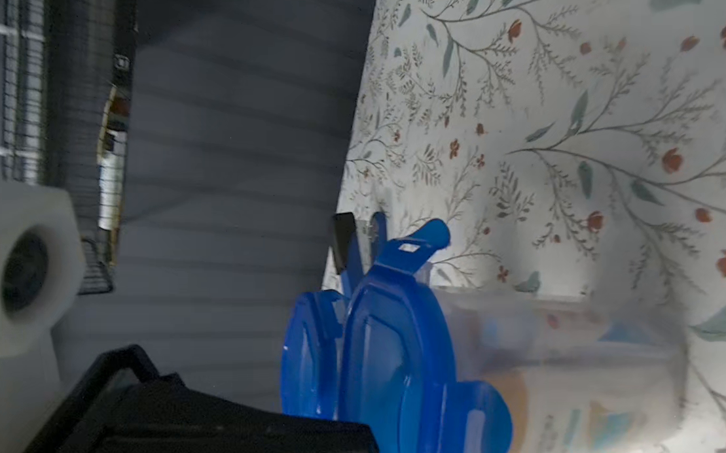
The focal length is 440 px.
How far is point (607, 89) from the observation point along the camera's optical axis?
0.248 meters

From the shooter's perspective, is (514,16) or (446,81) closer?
(514,16)

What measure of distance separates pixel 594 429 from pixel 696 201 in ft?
0.385

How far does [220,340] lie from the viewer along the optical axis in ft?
2.533

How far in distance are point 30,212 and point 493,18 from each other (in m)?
0.351

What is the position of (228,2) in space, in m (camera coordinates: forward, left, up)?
(0.630, 0.167, 0.272)

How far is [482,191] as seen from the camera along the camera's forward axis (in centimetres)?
35.5

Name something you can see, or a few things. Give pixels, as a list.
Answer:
- standing clear jar [582, 348]

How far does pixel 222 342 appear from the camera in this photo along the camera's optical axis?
0.774 m

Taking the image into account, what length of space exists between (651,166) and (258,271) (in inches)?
24.99

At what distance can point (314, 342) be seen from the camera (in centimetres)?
23.8

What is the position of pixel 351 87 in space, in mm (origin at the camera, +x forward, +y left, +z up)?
(708, 12, 200)

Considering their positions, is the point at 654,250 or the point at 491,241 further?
the point at 491,241

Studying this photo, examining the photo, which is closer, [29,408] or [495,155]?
[29,408]

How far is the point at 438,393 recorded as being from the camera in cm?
12.6

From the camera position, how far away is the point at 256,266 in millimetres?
752

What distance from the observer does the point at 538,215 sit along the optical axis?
292 mm

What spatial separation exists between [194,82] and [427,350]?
0.605 metres
